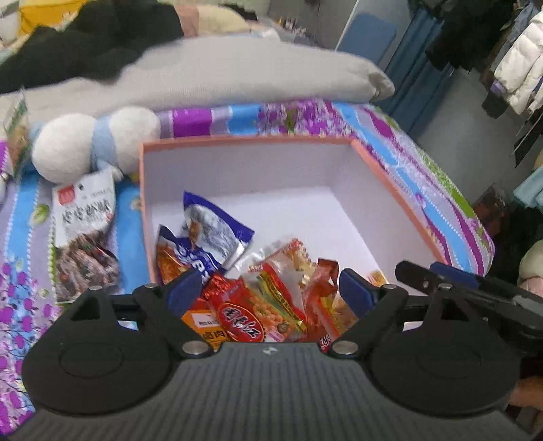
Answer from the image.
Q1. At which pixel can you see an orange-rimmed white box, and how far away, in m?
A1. [383, 185], 0.366 m

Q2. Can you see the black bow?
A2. no

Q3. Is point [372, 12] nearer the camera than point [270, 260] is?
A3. no

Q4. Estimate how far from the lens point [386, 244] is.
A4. 0.378 m

